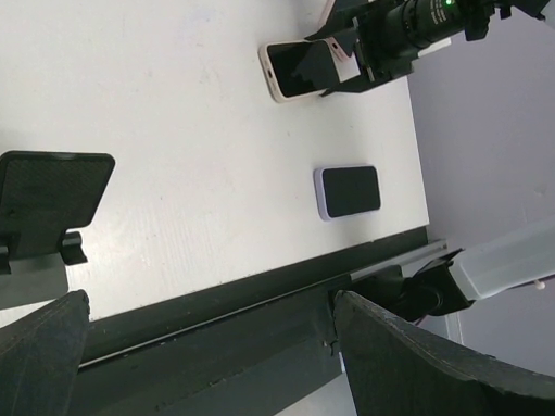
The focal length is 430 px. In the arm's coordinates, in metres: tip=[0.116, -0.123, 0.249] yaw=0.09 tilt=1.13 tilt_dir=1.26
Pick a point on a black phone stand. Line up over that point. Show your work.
Black phone stand: at (21, 202)
Going straight down, the gripper lands at: (17, 294)
Offset right in the picture ~ -0.025 m
Offset up in the picture ~ 0.054 m
Picture right, in the arm's axes = (cos(yaw), sin(yaw)) = (cos(0.09), sin(0.09)) = (0.996, 0.090)
Picture up, in the arm's axes = (-sin(yaw), cos(yaw)) = (-0.090, 0.996)
Move = offset right * picture right + offset up * picture up = -0.025 * (0.996, 0.090) + 0.054 * (-0.090, 0.996) = (-0.030, 0.052) m
Target = tip + move = (0.116, -0.123) + (-0.030, 0.052) = (0.086, -0.071) m
Length of the move = sqrt((-0.030)**2 + 0.052**2) = 0.060 m
Already lined up (within 0.02 m)? 0.060 >= 0.02, so no
